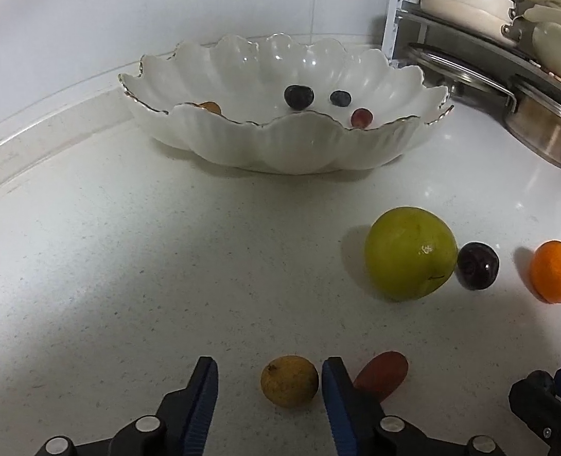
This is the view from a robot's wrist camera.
| more distant: the surface at [372, 430] or the surface at [300, 120] | The surface at [300, 120]. |
| point-to-point distance the surface at [400, 379]–the surface at [183, 204] | 17.1 centimeters. |
| the surface at [400, 379] camera range | 12.0 centimeters. |
